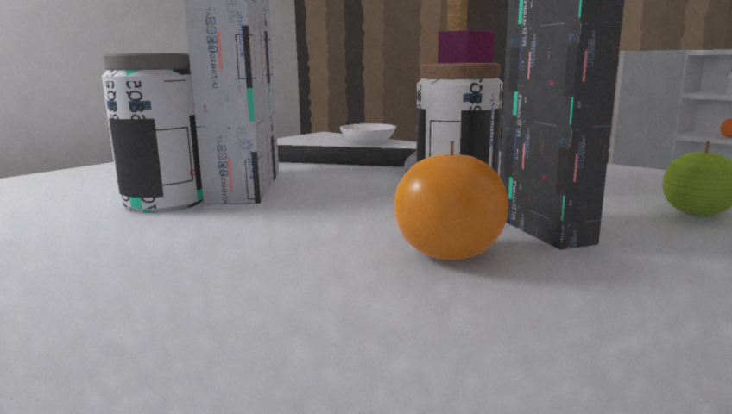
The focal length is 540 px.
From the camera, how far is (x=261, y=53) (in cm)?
58.1

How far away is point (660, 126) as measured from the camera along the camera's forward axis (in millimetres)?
1961

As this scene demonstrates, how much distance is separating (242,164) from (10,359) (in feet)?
0.989

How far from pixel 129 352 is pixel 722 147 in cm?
233.4

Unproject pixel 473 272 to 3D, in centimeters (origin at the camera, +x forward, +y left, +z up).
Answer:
(36.7, -7.3, -4.5)

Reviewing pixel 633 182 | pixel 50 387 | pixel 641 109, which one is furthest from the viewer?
pixel 641 109

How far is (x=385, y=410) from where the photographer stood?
0.224 meters

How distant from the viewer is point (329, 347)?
0.274 m

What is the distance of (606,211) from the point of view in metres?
0.504

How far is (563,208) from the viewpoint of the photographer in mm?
397

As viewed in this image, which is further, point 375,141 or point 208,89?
point 375,141

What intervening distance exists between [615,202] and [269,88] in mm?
398

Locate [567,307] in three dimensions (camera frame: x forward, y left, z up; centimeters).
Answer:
(31.4, -11.7, -5.9)

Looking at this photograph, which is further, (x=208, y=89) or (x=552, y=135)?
(x=208, y=89)

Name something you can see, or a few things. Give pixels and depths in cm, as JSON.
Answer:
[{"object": "bowl", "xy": [368, 134], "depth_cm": 88.8}, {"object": "jar", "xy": [153, 130], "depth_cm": 49.8}]

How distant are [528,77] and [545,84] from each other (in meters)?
0.022

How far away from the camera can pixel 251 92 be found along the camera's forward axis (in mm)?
522

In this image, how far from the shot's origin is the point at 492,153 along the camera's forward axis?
0.552 meters
